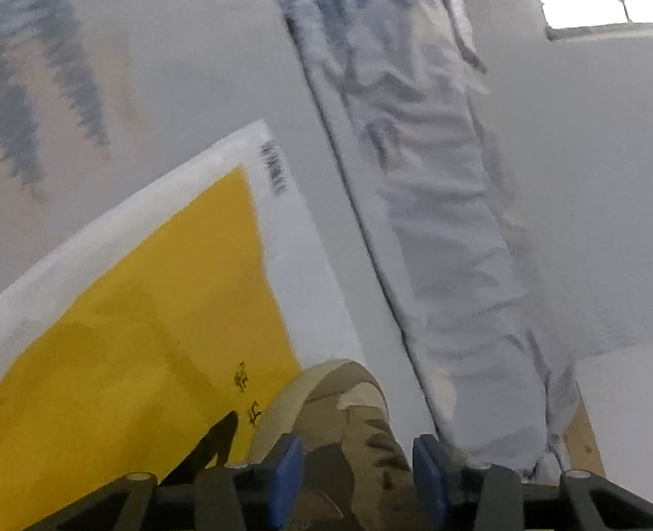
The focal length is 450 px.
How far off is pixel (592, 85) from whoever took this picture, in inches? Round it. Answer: Roughly 44in
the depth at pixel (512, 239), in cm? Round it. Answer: Roughly 115cm
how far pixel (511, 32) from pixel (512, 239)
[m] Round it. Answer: Roughly 0.61m
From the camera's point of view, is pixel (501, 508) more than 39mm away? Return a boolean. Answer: True
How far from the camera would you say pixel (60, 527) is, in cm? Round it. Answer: Roughly 7cm
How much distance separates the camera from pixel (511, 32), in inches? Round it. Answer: Roughly 43in
